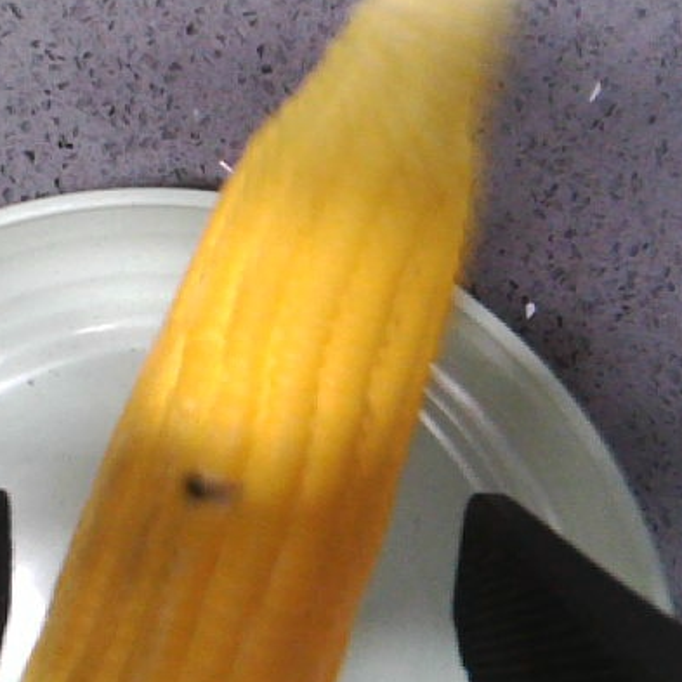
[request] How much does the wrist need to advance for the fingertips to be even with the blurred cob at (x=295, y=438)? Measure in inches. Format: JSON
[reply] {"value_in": 0.8}
